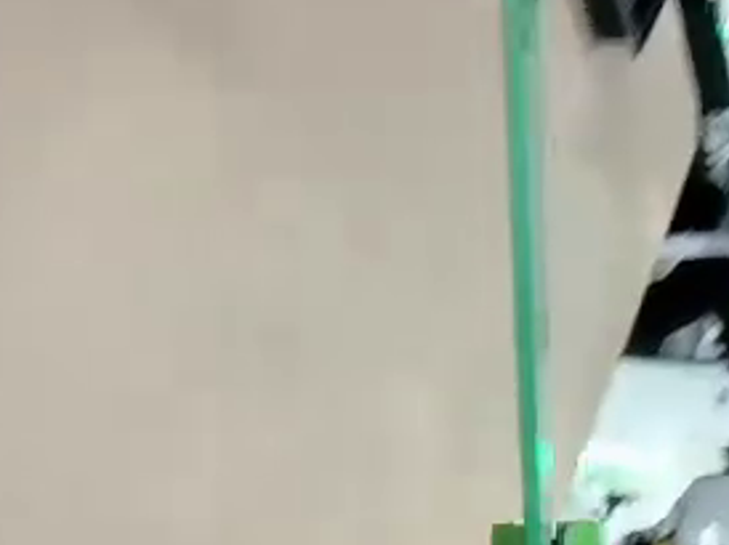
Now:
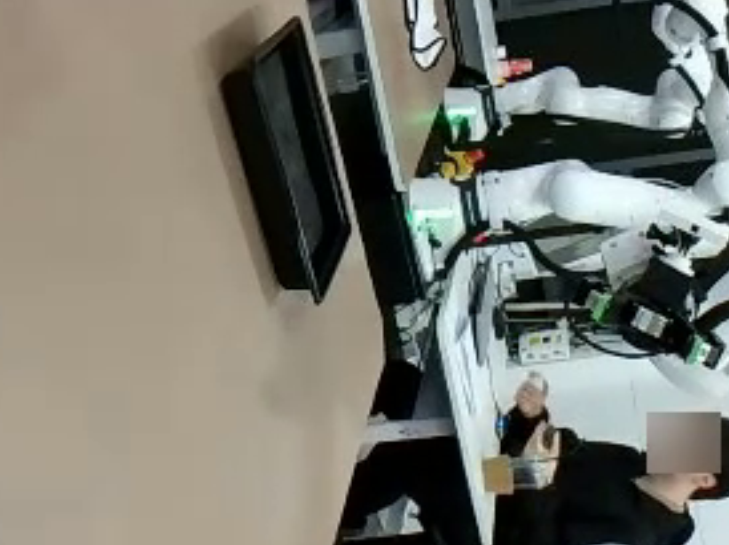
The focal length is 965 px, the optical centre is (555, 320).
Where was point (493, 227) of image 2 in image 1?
out of view
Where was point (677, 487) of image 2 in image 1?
out of view
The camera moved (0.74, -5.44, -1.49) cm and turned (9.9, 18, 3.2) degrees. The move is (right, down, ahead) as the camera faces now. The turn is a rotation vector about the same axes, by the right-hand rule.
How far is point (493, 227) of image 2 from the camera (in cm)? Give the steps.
Match in image 1: out of view, so can't triangulate
Depth ≈ 205.8 cm
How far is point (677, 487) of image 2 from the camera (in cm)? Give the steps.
Match in image 1: out of view, so can't triangulate
Depth ≈ 258.8 cm
